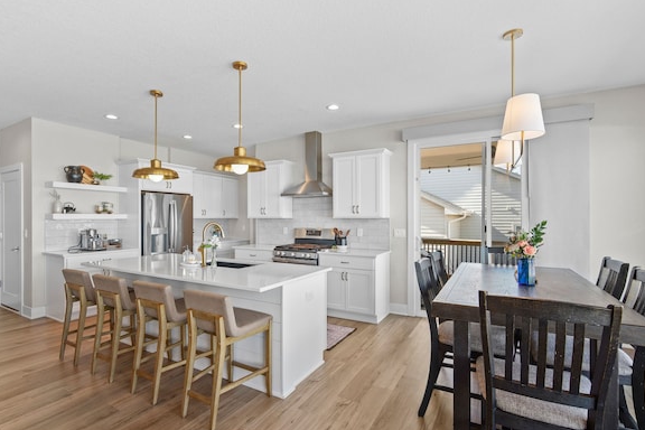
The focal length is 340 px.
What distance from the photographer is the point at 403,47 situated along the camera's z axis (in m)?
2.69

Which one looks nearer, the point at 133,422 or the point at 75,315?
the point at 133,422

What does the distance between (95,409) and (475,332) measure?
2613 mm

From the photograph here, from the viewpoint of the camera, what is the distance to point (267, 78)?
3.25 meters

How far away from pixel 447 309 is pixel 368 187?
2.99 metres

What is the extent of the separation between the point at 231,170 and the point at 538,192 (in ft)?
10.9

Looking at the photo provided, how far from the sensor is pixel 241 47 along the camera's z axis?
2655 millimetres

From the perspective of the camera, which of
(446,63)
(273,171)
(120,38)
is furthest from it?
(273,171)

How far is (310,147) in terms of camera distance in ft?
17.1

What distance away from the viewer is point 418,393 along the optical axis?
250cm

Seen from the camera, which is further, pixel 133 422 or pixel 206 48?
pixel 206 48

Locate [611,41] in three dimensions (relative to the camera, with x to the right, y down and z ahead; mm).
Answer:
(2215, -1322, 2654)

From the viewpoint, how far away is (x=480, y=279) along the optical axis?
249cm

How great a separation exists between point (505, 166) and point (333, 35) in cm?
264

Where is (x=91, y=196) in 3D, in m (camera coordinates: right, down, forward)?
(-3.43, -0.27, 4.96)

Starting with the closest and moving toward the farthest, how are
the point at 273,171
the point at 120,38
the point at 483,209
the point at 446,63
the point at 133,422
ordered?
the point at 133,422 < the point at 120,38 < the point at 446,63 < the point at 483,209 < the point at 273,171

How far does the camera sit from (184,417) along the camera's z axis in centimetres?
217

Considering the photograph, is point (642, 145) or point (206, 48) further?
point (642, 145)

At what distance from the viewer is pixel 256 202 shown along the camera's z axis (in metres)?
5.63

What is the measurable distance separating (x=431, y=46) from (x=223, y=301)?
2436 millimetres

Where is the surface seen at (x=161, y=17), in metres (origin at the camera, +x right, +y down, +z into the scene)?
(-1.06, -1.30, 2.25)

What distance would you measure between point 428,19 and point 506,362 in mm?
2134

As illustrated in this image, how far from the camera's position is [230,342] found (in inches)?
84.4
